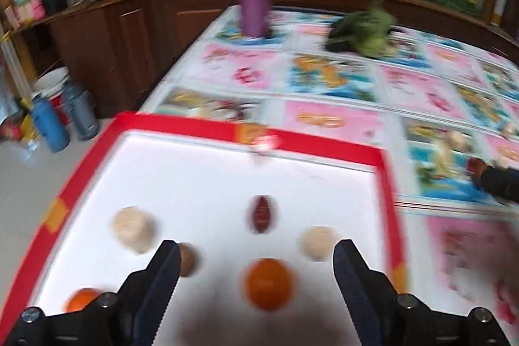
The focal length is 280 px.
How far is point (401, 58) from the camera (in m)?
0.436
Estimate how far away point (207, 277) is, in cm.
17.7
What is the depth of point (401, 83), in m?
0.369
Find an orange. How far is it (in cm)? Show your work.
Pixel: (270, 284)
Edges: (244, 284), (293, 284)
Apparent size = 293 - 244 = 49 px
Physical size ~ 2.8 cm
Distance = focal length * physical size / apparent size = 280 * 2.8 / 49 = 16.0 cm
